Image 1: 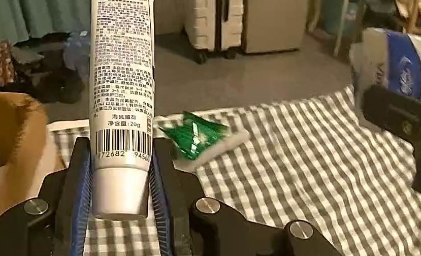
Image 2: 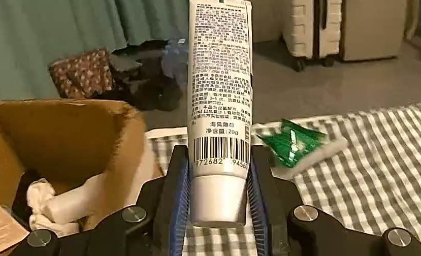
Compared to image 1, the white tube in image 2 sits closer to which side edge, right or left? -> right
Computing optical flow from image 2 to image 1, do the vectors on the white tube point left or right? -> left
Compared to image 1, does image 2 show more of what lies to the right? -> no
